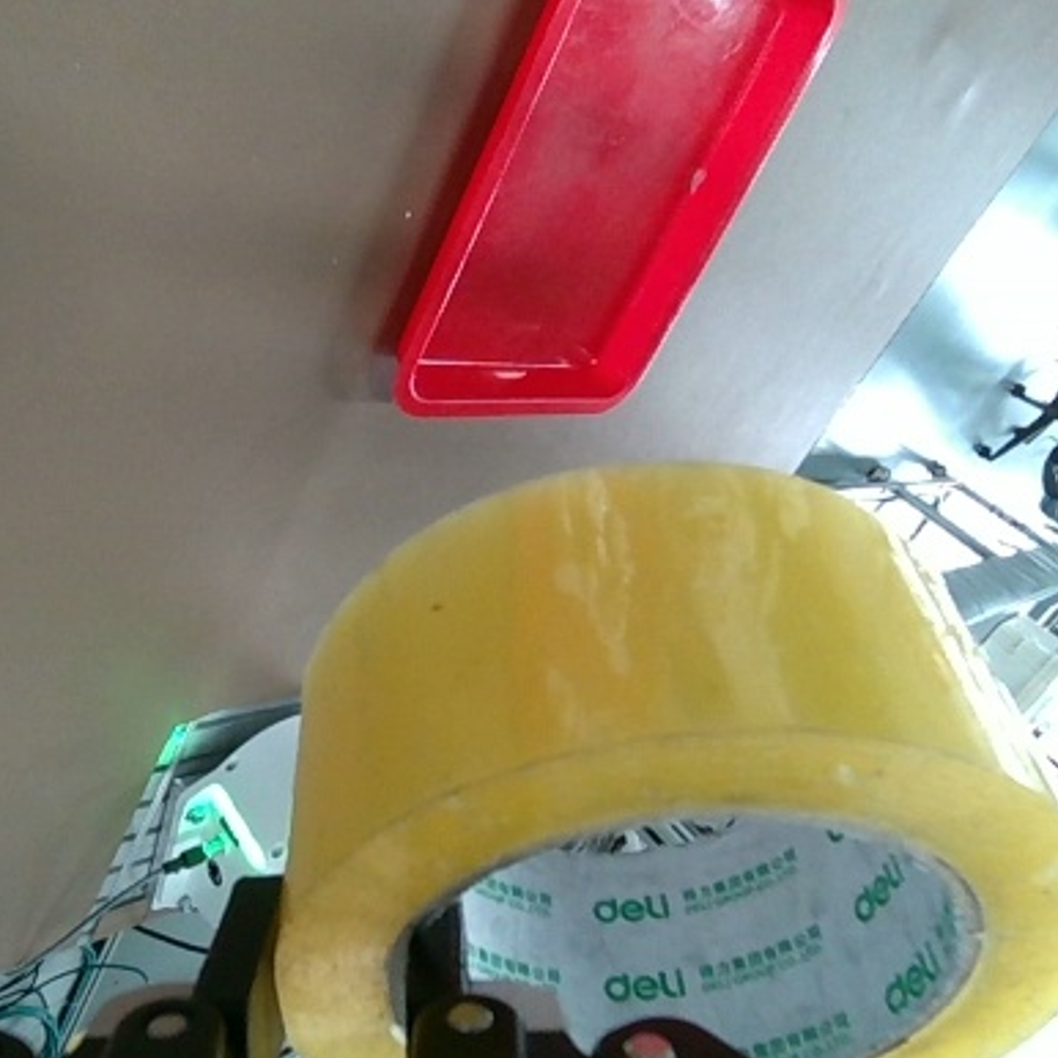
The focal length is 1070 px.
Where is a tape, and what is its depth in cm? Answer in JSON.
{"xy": [700, 659], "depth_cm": 11.6}
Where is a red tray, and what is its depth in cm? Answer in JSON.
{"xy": [683, 31], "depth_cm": 65.8}
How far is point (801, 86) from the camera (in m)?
0.735
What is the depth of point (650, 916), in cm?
19.1
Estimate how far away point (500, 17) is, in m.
0.563
